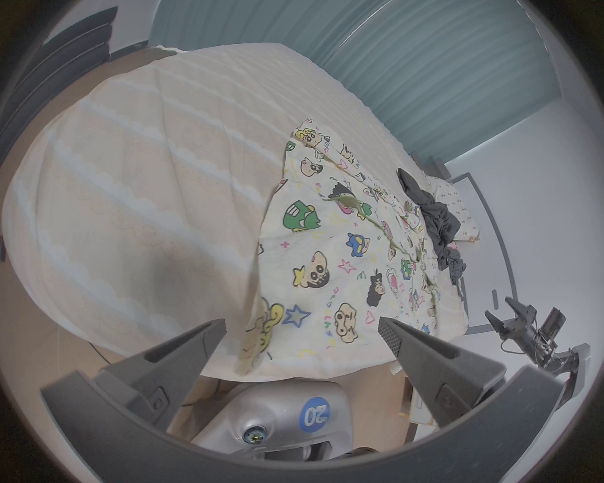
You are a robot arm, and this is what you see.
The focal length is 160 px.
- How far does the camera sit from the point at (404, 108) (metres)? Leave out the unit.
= 1.049
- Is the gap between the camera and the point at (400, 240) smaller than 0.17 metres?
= no
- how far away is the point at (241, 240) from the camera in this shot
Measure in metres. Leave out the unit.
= 0.150
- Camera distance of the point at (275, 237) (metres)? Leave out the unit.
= 0.171
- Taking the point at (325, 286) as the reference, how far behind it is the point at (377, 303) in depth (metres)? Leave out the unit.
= 0.049
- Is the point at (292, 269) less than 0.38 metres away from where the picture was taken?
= yes
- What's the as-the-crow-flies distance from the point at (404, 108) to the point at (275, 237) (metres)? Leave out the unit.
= 1.772
